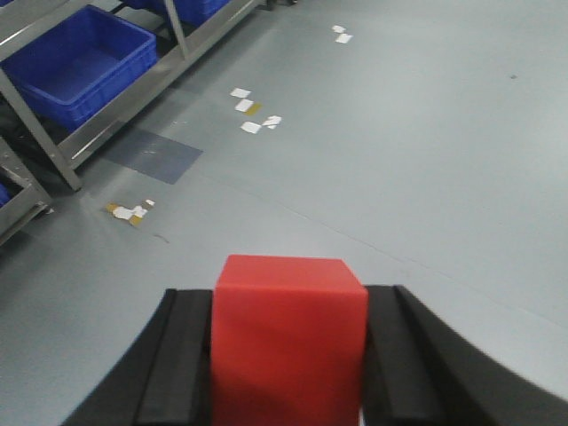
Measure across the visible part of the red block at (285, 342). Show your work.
Real span ≈ 3.4 cm
Edge pixels: (212, 340), (364, 345)
Span in the image = sqrt((364 - 212)^2 + (345 - 340)^2) = 152 px
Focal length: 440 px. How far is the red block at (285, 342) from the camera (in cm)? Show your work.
Distance from the camera = focal length * real span / span in the image = 440 * 3.4 / 152 = 9.8 cm
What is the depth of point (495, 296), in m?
1.073
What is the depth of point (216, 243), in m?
1.393
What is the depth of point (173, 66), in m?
1.494
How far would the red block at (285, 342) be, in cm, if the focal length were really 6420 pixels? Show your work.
Distance from the camera = focal length * real span / span in the image = 6420 * 3.4 / 152 = 143.6 cm
